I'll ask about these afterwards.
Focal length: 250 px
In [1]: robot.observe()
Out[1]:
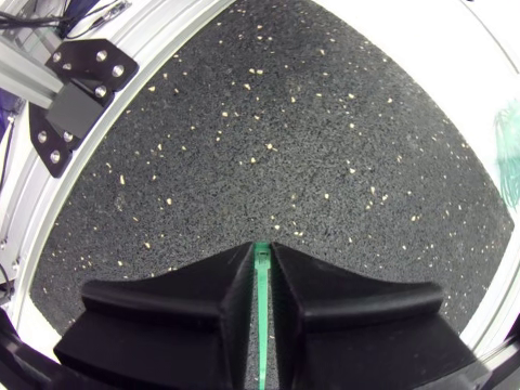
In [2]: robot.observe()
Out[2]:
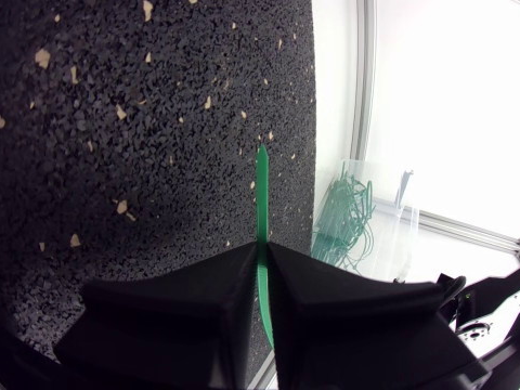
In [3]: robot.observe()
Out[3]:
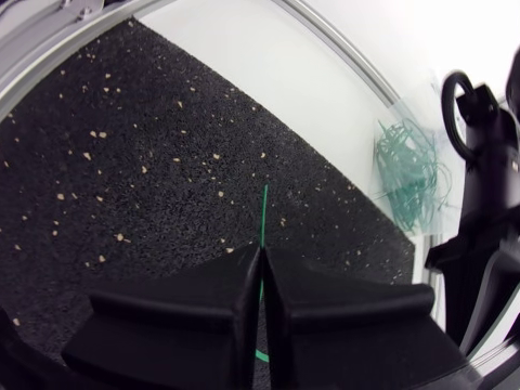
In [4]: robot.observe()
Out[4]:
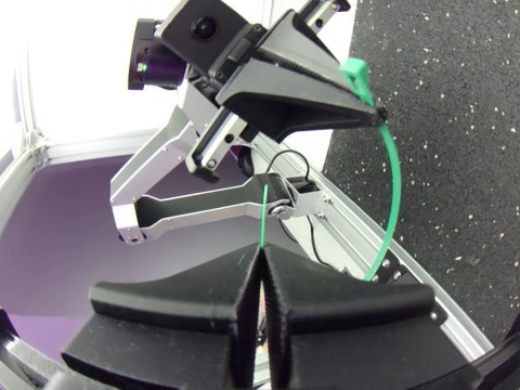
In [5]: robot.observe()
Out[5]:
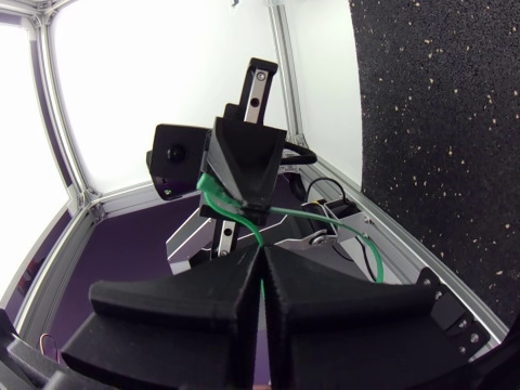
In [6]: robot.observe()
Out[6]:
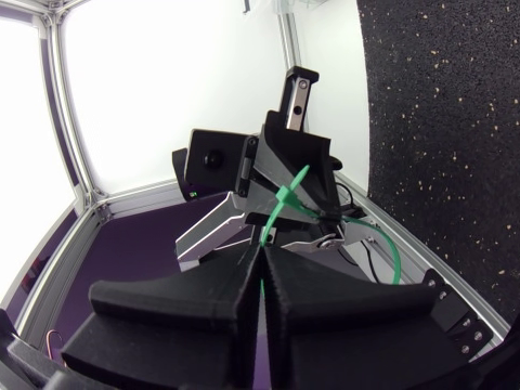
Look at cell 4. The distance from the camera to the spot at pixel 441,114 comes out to 246 millimeters.
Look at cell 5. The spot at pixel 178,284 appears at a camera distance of 52 millimeters.
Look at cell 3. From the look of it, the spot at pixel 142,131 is 191 millimeters from the camera.
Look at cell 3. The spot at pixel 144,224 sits 172 millimeters from the camera.
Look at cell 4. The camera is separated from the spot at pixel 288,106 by 141 millimeters.
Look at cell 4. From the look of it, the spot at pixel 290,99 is 102 millimeters from the camera.
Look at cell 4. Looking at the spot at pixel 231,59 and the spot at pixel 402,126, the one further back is the spot at pixel 402,126.
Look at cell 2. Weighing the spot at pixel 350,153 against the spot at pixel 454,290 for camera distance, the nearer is the spot at pixel 454,290.
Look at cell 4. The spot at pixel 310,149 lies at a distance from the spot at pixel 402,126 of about 263 millimeters.
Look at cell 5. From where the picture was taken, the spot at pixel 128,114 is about 658 millimeters away.
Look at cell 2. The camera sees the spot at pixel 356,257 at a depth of 358 millimeters.
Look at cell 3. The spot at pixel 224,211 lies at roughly 213 millimeters from the camera.
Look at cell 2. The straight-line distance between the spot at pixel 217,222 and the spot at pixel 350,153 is 586 millimeters.
